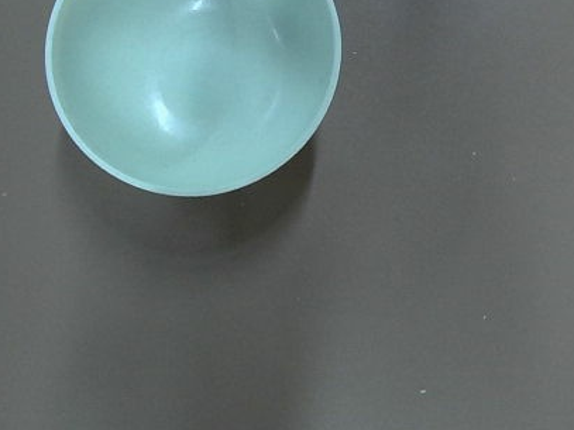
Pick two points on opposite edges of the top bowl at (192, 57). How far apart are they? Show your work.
Real size ≈ 13.5 cm
Edges: (45, 52), (340, 52)
Apparent size = 340 - 45 = 295 px
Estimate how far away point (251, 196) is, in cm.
34.5
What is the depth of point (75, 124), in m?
0.300
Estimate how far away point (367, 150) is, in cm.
34.6
